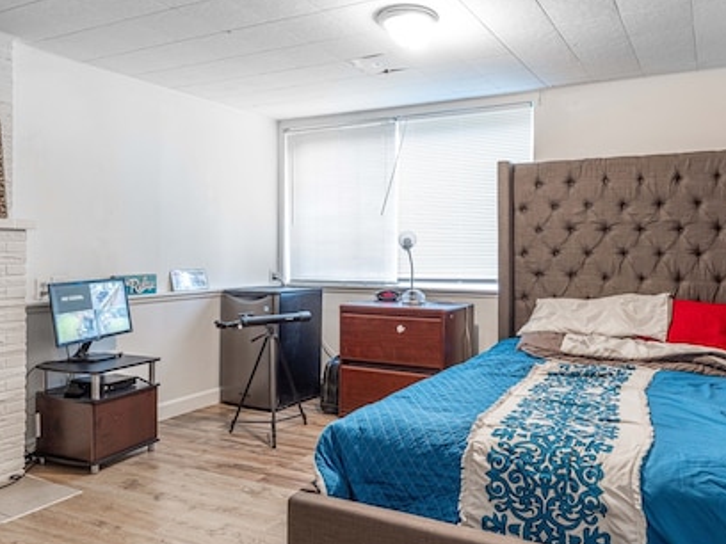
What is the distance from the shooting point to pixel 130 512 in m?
2.74

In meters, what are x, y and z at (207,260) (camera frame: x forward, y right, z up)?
(4.49, -1.13, 0.09)

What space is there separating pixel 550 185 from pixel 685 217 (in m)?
0.80

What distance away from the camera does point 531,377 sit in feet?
7.87

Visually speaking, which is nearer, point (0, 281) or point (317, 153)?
point (0, 281)

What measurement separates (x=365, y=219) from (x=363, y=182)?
0.29 metres

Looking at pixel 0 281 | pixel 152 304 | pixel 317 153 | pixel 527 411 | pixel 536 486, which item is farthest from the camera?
pixel 317 153

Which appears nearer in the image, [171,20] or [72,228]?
[171,20]

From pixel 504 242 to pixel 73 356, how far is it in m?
2.59

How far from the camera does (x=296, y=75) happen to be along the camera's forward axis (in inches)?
148

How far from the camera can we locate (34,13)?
2.91m

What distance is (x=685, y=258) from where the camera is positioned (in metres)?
3.09

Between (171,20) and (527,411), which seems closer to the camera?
(527,411)

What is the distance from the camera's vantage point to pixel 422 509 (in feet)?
5.85

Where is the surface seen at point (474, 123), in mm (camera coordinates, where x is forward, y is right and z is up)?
(4165, 804, 1067)

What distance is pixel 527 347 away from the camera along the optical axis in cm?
298

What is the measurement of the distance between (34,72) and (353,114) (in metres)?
2.13

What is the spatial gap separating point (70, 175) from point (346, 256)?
1.99 m

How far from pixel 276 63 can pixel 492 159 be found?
1.58m

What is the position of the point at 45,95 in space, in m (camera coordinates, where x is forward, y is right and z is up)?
(3.48, -1.75, 0.99)

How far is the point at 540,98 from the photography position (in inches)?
151

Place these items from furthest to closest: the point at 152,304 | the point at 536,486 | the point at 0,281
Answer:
1. the point at 152,304
2. the point at 0,281
3. the point at 536,486

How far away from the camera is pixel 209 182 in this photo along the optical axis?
14.7ft
